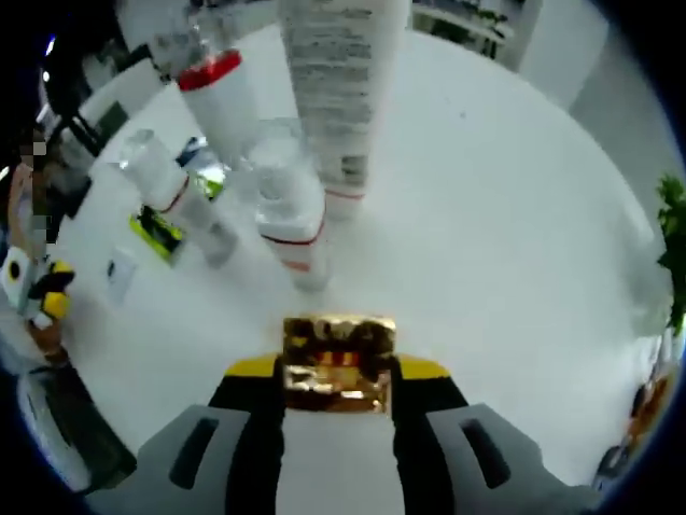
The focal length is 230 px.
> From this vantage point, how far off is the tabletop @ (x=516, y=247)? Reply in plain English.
I'd say 0.187 m.
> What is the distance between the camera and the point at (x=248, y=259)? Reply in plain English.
It's 0.180 m away.
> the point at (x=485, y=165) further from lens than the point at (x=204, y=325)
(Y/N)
Y
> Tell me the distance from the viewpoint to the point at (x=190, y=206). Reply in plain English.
The point at (x=190, y=206) sits about 0.116 m away.
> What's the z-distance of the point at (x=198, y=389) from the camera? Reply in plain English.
About 0.141 m from the camera.
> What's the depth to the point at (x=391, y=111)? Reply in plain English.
Close to 0.248 m.
